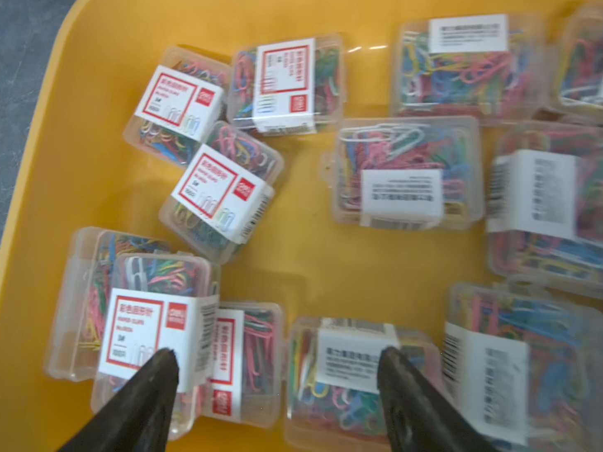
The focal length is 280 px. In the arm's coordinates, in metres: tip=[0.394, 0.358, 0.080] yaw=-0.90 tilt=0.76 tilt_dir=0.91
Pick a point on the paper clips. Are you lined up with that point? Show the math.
Paper clips: at (244, 356)
Going straight down, the gripper lands at: (297, 339)
Offset right in the image ≈ -0.027 m
Offset up in the image ≈ -0.008 m
Image right, in the arm's axes = (cos(yaw), sin(yaw)) = (cos(-0.90), sin(-0.90)) = (0.622, -0.783)
Image up, in the arm's axes = (-sin(yaw), cos(yaw)) = (0.783, 0.622)
Move = offset right * image right + offset up * image up = -0.027 * (0.622, -0.783) + (-0.008) * (0.783, 0.622) = (-0.023, 0.016) m
New position = tip + move = (0.394, 0.358) + (-0.023, 0.016) = (0.371, 0.374) m
Distance to move = sqrt((-0.023)^2 + 0.016^2) = 0.028 m
Lined up (within 0.02 m)? 0.028 >= 0.02, so no
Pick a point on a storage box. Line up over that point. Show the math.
Storage box: at (18, 256)
Going straight down, the gripper lands at: (297, 339)
Offset right in the image ≈ -0.127 m
Offset up in the image ≈ 0.034 m
Image right, in the arm's axes = (cos(yaw), sin(yaw)) = (cos(-0.90), sin(-0.90)) = (0.622, -0.783)
Image up, in the arm's axes = (-sin(yaw), cos(yaw)) = (0.783, 0.622)
Move = offset right * image right + offset up * image up = -0.127 * (0.622, -0.783) + 0.034 * (0.783, 0.622) = (-0.052, 0.121) m
New position = tip + move = (0.394, 0.358) + (-0.052, 0.121) = (0.342, 0.479) m
Distance to move = sqrt((-0.052)^2 + 0.121^2) = 0.132 m
Lined up already (within 0.02 m)? 0.132 >= 0.02, so no
